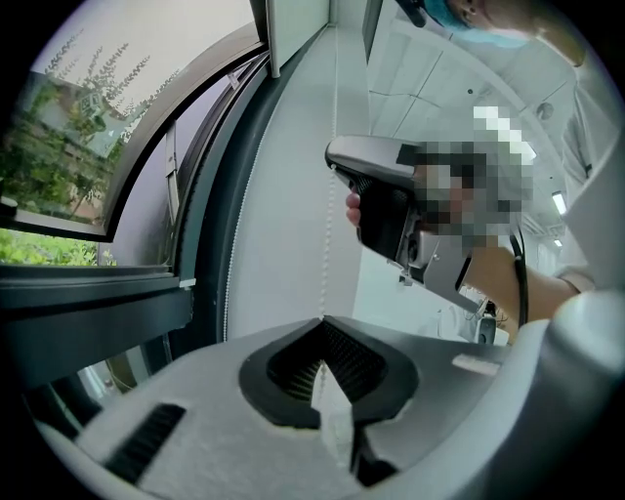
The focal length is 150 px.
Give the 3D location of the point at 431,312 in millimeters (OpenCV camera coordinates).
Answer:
(1585, 879, 1620)

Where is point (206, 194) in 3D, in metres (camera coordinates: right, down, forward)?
(-0.173, -0.086, 0.195)

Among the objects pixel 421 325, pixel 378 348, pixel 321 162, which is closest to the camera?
pixel 378 348

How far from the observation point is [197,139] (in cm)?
23.0

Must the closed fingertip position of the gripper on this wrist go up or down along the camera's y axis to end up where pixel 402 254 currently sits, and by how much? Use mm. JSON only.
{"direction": "up", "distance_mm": 48}

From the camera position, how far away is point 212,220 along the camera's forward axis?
213 mm

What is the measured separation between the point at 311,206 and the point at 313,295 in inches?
5.99

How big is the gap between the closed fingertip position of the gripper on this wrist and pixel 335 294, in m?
0.13

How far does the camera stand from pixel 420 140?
1.38 meters

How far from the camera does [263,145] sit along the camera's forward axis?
259 mm

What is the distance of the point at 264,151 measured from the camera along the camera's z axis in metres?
0.26

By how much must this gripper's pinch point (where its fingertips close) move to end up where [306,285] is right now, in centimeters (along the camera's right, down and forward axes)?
(-2.4, 0.8, 13.1)

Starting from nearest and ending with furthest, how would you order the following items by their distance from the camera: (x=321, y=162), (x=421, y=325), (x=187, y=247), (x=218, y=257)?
(x=187, y=247)
(x=218, y=257)
(x=321, y=162)
(x=421, y=325)

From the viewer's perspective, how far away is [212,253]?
210mm

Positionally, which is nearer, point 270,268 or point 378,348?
point 378,348

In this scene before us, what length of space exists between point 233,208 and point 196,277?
0.13 meters

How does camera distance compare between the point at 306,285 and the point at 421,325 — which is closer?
the point at 306,285

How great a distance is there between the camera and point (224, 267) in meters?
0.22

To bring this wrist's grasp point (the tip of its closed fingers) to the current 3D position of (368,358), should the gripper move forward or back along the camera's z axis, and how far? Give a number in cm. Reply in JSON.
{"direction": "back", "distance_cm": 4.8}

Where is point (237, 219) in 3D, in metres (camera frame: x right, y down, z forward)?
(-0.136, -0.052, 0.238)

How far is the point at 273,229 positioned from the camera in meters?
0.25

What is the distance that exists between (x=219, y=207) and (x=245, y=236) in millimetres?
68

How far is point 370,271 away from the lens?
174.1 cm

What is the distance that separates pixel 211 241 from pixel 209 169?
0.384 ft

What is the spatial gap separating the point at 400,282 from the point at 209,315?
198.6 cm

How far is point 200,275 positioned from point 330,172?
29.1cm

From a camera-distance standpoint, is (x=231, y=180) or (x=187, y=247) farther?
(x=231, y=180)
